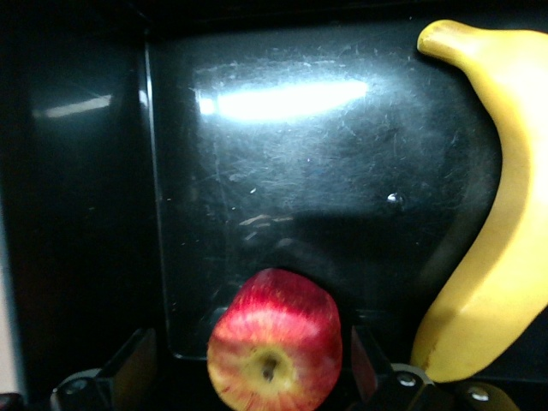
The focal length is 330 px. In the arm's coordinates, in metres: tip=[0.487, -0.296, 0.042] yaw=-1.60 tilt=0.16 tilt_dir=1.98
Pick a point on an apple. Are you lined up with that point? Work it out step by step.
Apple: pixel (275, 341)
Where the gripper would land: (255, 334)
Offset right in the picture ≈ 0.012 m
Offset up in the picture ≈ 0.004 m
Picture right, in the arm's axes = (cos(yaw), sin(yaw)) = (cos(-1.60), sin(-1.60)) = (-0.029, -1.000)
Picture up, in the arm's axes = (-sin(yaw), cos(yaw)) = (1.000, -0.029)
Move = offset right × picture right + offset up × picture up = 0.012 × (-0.029, -1.000) + 0.004 × (1.000, -0.029) = (0.004, -0.012) m
New position = tip + move = (0.487, -0.296) + (0.004, -0.012) = (0.491, -0.308) m
Length of the move = √(0.004² + (-0.012)²) = 0.013 m
Lined up (within 0.02 m)? 0.013 < 0.02, so yes
